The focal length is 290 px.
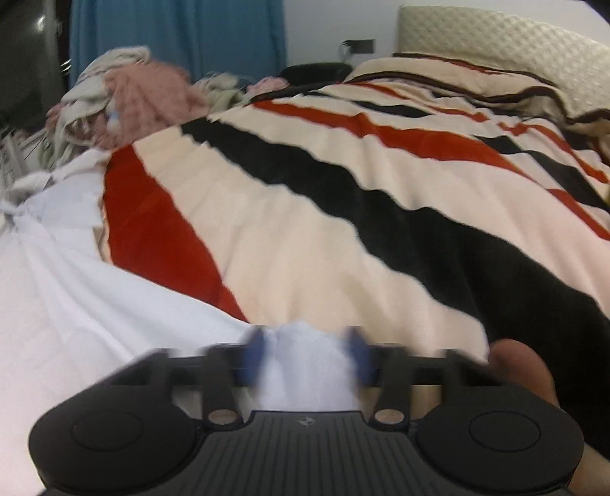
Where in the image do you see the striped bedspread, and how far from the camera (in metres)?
(343, 229), 0.228 metres

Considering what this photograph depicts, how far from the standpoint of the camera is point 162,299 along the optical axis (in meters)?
0.172

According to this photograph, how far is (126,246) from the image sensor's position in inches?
9.10

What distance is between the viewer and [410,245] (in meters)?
0.204

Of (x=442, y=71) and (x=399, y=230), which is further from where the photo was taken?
(x=442, y=71)

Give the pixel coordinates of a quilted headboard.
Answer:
(496, 42)

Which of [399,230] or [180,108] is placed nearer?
[399,230]

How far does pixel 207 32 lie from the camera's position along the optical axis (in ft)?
3.964

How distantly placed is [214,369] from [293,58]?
6.980 feet

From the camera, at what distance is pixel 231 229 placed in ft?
0.805

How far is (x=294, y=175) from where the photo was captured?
32.1 centimetres

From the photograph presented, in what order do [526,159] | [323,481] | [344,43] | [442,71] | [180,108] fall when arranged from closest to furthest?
[323,481]
[526,159]
[442,71]
[180,108]
[344,43]

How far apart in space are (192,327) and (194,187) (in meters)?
0.224

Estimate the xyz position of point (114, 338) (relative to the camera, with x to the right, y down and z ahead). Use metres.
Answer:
(-0.124, 0.046, 0.145)

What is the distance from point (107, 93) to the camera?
2.463 ft

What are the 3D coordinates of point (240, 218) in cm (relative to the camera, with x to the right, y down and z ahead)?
(-6.5, -4.5, 26.0)

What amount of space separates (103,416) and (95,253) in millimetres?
222

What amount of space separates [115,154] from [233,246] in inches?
18.86

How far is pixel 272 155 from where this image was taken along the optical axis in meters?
0.380

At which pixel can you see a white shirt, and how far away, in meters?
(76,305), 0.152 meters
